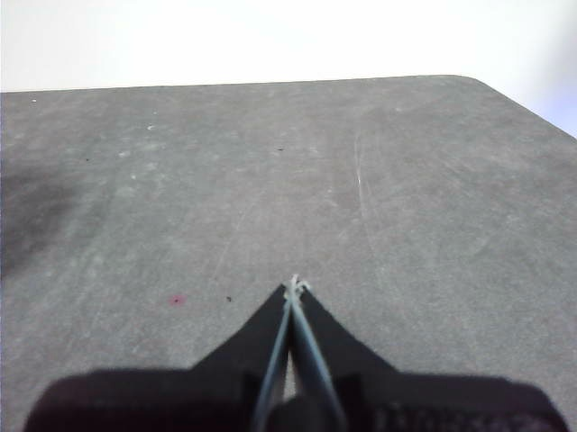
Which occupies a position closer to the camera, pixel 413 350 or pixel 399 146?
pixel 413 350

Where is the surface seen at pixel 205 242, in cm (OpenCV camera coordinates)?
(-7.6, 2.4, 34.2)

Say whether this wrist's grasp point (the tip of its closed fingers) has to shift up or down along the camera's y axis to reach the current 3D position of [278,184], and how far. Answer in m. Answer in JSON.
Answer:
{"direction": "up", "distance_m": 0.058}

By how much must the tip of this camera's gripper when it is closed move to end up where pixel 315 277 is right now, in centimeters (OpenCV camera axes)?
(1.5, 2.2, 17.2)

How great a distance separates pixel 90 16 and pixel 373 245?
1.895 feet

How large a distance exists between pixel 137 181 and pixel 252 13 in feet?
1.206

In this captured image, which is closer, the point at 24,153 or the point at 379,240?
the point at 379,240

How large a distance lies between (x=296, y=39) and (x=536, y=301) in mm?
549

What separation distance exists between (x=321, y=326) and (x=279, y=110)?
54.5cm

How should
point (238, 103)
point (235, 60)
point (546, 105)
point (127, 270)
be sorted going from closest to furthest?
point (127, 270), point (238, 103), point (235, 60), point (546, 105)

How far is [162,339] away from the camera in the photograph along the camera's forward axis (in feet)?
0.853

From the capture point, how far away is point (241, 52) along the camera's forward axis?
677mm

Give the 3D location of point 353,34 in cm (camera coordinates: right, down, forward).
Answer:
(9.6, -29.9, 67.6)

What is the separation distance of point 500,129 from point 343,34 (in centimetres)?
29.9

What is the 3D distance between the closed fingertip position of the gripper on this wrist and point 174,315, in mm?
170

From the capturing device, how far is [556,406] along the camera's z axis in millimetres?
221

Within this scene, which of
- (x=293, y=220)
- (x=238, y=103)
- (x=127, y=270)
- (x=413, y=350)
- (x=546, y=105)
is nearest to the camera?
(x=413, y=350)

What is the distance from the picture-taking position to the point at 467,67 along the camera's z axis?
2.373ft

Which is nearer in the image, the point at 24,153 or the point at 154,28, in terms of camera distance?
the point at 24,153

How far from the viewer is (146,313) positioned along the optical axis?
10.92 inches

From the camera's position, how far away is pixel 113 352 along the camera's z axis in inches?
9.92

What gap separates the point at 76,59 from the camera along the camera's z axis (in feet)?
2.168

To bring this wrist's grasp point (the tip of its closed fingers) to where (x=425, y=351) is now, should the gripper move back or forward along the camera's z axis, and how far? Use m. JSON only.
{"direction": "forward", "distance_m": 0.118}

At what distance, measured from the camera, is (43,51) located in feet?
2.125

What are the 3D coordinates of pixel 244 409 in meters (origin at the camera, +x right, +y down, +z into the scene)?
(-0.007, 0.027, 0.057)

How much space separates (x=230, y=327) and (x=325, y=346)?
0.627 ft

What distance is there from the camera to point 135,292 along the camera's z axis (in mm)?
295
